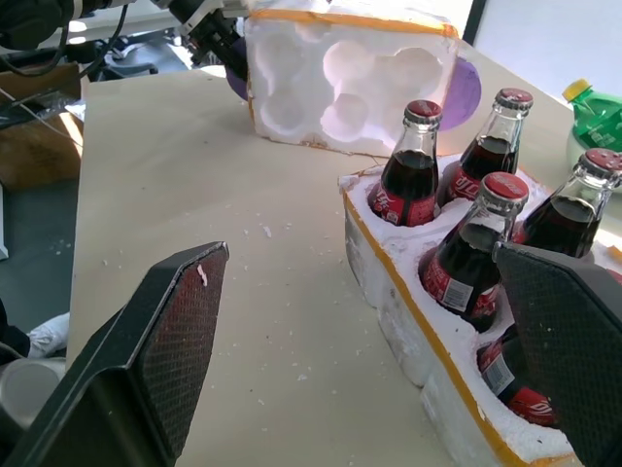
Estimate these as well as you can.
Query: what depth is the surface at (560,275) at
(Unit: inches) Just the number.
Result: 2.9
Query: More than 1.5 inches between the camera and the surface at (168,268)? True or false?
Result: true
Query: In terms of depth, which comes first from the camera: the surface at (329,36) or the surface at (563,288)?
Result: surface at (563,288)
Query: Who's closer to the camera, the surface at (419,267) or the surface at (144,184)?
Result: surface at (419,267)
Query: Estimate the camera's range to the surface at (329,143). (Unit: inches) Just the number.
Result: 21.5
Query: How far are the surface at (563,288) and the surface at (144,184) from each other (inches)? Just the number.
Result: 20.0
